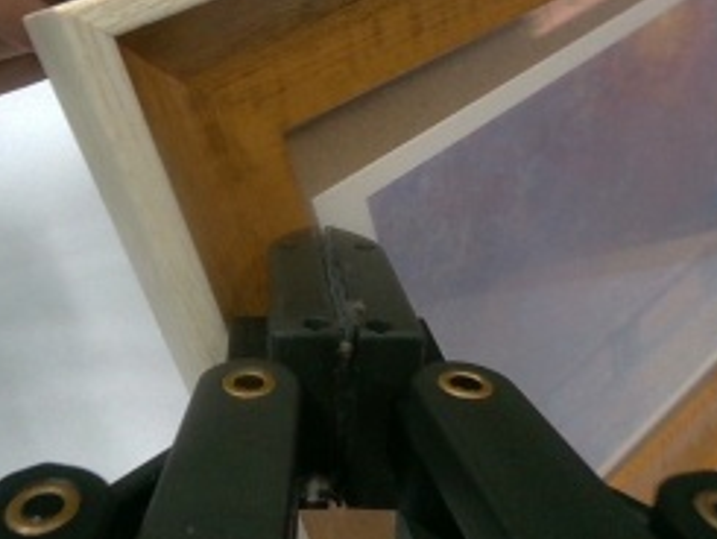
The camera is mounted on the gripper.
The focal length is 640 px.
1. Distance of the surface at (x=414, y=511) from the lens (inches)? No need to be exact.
Somewhere near 3 in.
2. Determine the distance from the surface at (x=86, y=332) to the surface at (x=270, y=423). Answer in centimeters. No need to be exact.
Just about 23 cm.
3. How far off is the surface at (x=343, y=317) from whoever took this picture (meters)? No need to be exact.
About 0.08 m.
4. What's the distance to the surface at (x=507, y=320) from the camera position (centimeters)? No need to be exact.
18 cm or so.
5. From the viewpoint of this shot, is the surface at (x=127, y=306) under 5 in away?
no
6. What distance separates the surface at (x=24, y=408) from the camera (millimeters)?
Looks like 241 mm.
